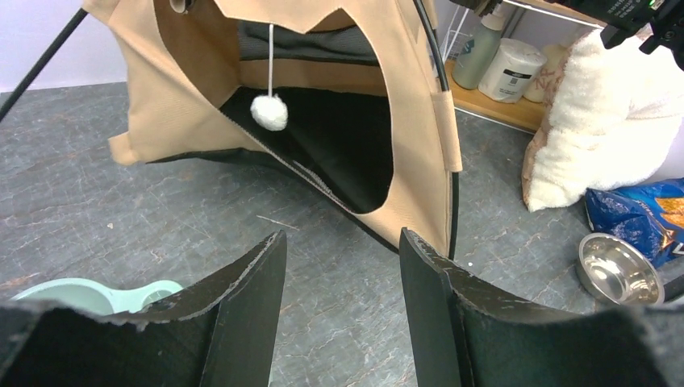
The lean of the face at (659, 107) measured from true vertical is 5 degrees.
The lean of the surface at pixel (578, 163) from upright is 27 degrees.
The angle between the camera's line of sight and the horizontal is 52 degrees.
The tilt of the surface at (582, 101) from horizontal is 90 degrees.
